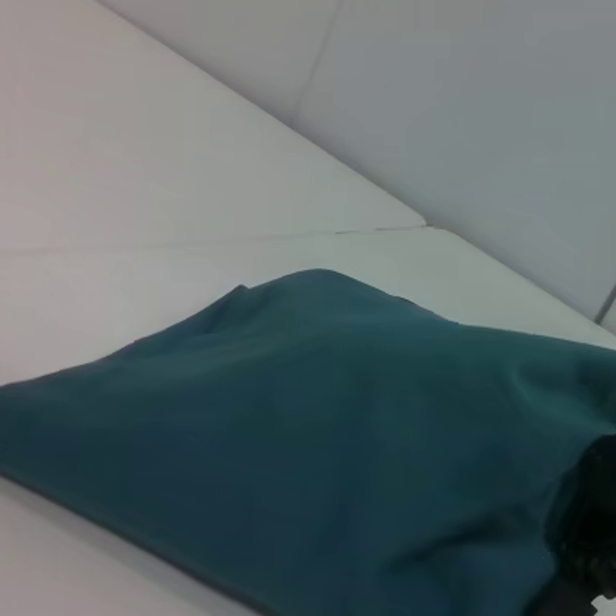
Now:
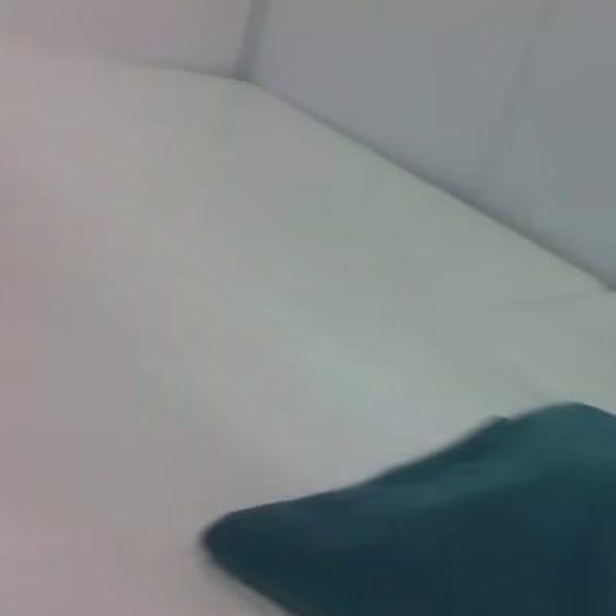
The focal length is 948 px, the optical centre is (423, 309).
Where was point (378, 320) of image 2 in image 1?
[163, 253]
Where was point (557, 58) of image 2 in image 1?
out of view
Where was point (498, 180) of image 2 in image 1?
[319, 101]
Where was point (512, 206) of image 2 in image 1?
[334, 131]
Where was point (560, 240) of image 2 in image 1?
[383, 172]
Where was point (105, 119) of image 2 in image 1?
out of view
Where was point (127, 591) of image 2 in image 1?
out of view
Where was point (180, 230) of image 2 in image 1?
out of view
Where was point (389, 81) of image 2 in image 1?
out of view
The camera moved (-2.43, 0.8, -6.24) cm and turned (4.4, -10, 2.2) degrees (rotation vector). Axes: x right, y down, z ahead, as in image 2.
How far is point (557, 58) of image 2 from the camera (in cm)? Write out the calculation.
In image 1: out of view, so can't triangulate
Depth ≈ 100.2 cm
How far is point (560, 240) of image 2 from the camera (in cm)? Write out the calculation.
In image 1: (383, 172)
Lens distortion: small
Corrected for the turn = (383, 172) rotated by (-4.4, 10, -2.2) degrees = (545, 244)
Disparity in x = 545 - 560 = -15 px
Pixels from centre = 545 - 423 = 122 px
Depth = (focal length * move right - pixels from centre * move ahead) / disparity = (948 * (-2.43) - 122 * (-6.24)) / (-15) = (-2303.64 - (-761.28)) / (-15) = -1542.36 / (-15) = 102.8 cm
